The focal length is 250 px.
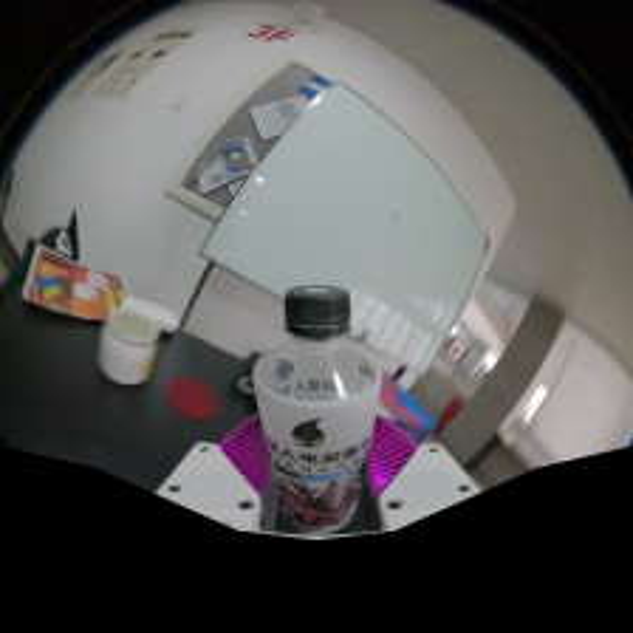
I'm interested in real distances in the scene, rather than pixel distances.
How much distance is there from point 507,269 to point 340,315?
403.5 centimetres

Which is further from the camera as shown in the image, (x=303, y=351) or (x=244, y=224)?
(x=244, y=224)

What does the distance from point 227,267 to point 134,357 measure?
1.761 feet

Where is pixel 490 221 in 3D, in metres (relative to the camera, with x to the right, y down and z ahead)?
(1.433, -0.776, 1.552)

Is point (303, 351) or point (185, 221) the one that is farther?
point (185, 221)

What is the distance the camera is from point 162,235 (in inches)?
38.98

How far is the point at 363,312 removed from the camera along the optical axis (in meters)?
0.973

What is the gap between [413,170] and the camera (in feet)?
2.877

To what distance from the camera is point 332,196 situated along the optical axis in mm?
798

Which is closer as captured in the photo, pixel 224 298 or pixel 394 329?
pixel 394 329

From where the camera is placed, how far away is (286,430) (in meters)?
0.092

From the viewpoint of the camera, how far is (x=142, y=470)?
180 millimetres

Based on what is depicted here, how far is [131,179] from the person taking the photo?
2.652 feet

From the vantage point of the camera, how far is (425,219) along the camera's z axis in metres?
0.961

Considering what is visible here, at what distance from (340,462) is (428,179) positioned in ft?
3.846

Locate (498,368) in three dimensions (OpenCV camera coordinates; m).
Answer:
(2.763, 0.806, 2.929)

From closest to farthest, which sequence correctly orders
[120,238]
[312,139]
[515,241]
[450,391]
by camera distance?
[312,139] → [120,238] → [515,241] → [450,391]

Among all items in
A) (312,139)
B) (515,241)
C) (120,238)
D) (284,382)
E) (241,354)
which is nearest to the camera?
(284,382)

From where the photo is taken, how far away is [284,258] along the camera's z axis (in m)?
0.807

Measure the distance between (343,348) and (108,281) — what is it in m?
0.602

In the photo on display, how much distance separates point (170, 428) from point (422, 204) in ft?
3.739

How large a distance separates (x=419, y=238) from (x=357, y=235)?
1.040 ft

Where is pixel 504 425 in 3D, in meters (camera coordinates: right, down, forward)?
(2.753, 1.609, 2.528)
